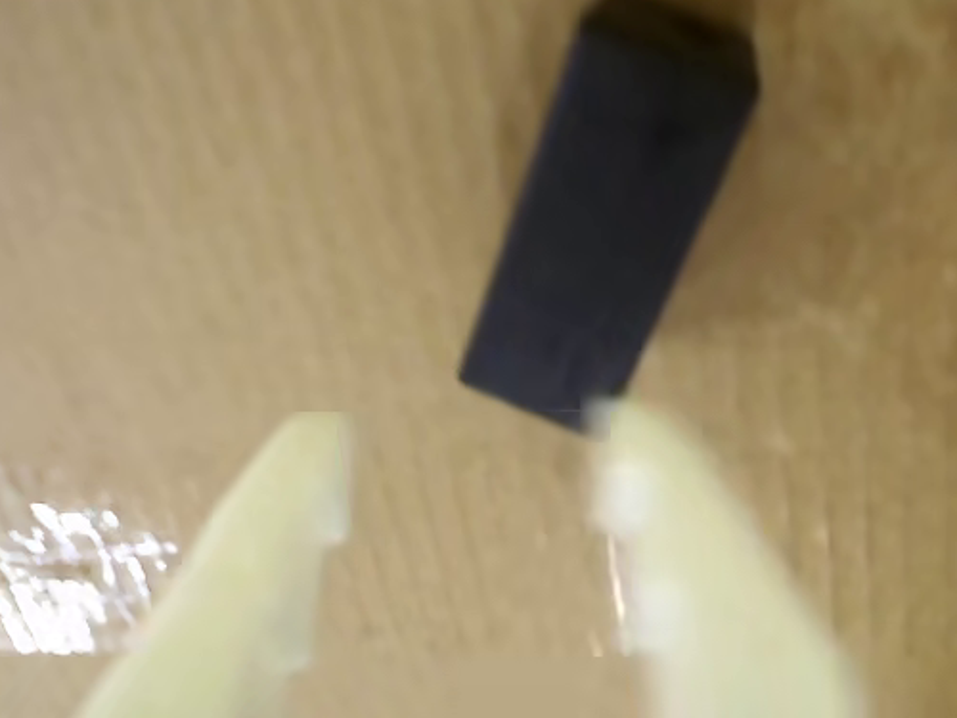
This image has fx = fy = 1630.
(1) Compute the depth of the black block in camera coordinates. Use cm. Leave out the unit.
Solution: 12.8
(2) How long is the black block in reality? Use cm. Leave out the unit.
Solution: 3.6
(3) How much is the width of the black block? Use cm. Leave out the unit.
Solution: 1.4
